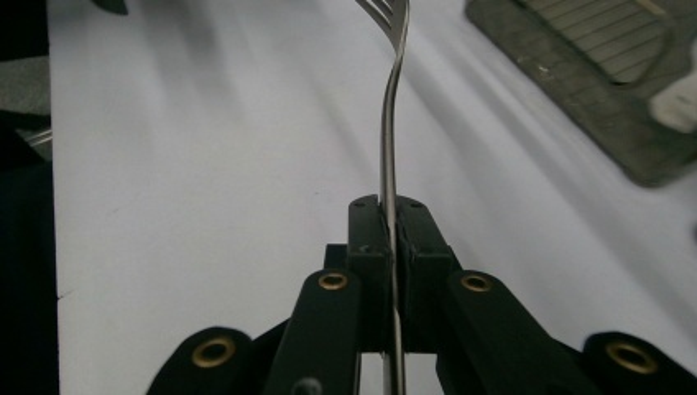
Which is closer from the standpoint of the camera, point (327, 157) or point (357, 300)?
point (357, 300)

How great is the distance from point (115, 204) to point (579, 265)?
8.78 inches

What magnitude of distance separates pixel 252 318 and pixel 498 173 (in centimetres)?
13.0

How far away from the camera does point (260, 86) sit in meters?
0.216

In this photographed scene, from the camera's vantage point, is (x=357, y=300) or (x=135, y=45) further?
(x=135, y=45)

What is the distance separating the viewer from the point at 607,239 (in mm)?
149

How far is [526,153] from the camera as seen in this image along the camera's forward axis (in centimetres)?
17.2

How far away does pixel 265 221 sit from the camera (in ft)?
0.566

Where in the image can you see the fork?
(392, 99)

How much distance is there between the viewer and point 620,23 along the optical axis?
136mm

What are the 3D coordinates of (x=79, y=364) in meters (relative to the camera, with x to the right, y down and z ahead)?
(-0.114, 0.071, 0.151)

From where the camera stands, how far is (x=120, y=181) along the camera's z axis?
194 millimetres

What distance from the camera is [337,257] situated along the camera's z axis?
87 mm

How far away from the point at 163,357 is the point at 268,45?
188mm

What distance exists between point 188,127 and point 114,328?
0.111 m

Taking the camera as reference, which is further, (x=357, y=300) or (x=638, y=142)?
(x=638, y=142)

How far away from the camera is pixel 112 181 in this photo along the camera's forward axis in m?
0.195

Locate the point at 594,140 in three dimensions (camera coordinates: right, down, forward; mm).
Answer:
(118, -27, 171)
